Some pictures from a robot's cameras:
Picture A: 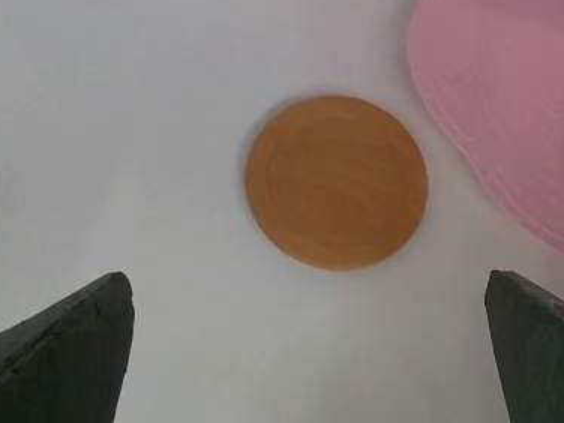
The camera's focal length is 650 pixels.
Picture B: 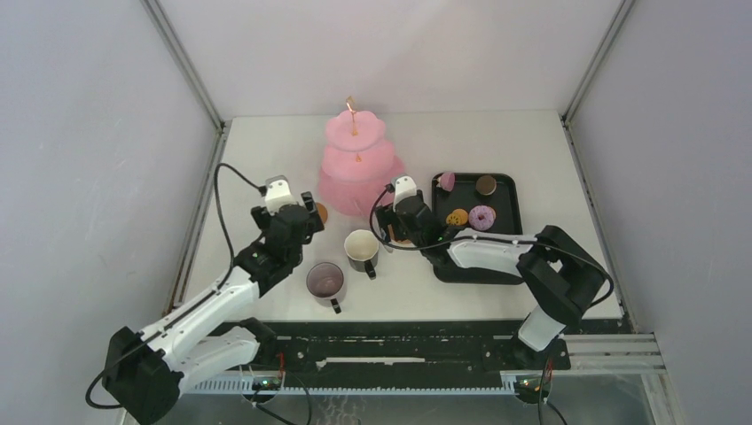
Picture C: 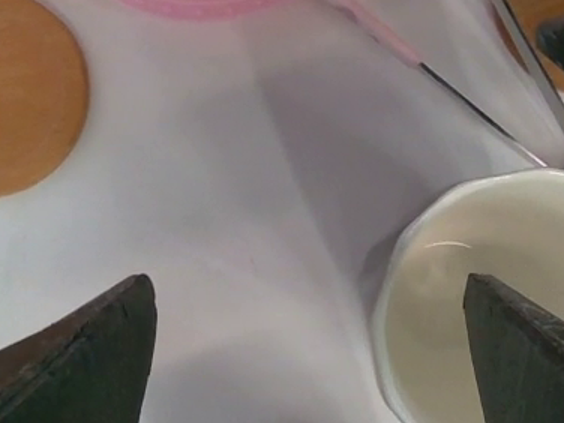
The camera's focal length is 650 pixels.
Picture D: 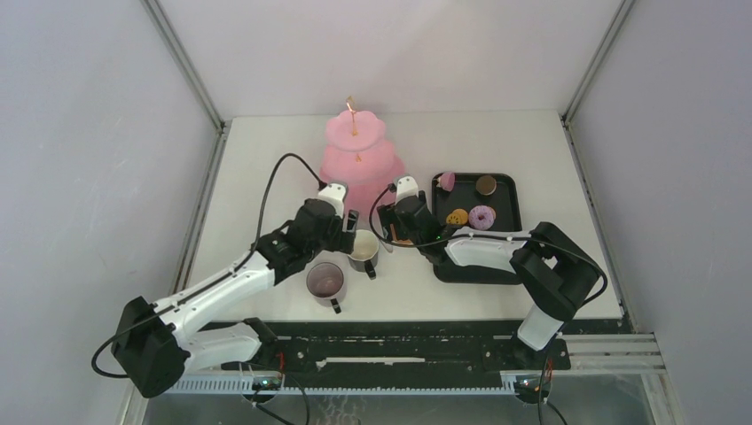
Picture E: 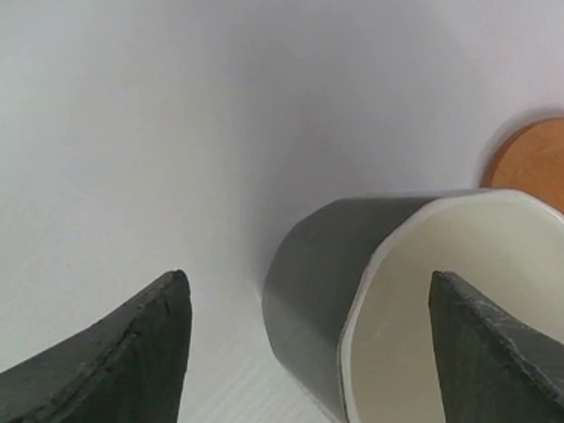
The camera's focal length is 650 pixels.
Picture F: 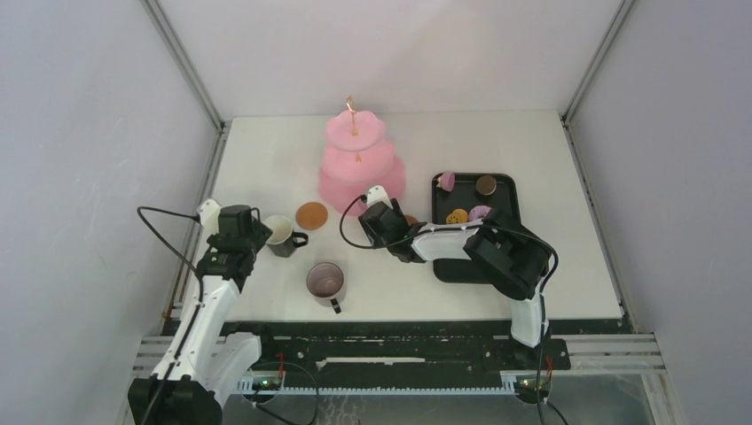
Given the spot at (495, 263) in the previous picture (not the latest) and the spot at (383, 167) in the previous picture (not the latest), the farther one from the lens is the spot at (383, 167) in the previous picture (not the latest).
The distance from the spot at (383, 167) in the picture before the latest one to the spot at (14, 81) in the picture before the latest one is 14.8 centimeters.
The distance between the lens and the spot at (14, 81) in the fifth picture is 23.4 centimeters.
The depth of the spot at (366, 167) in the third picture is 27.5 centimeters.
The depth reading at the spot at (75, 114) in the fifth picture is 24.0 centimeters.
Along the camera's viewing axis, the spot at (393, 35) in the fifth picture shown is 27.6 centimeters out.
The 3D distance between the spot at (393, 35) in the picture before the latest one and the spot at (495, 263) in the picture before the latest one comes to 12.2 centimeters.
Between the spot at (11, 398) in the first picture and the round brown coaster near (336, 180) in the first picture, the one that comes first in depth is the spot at (11, 398) in the first picture.
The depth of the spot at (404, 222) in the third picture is 27.3 centimeters.
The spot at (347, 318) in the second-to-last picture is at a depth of 15.4 centimeters.
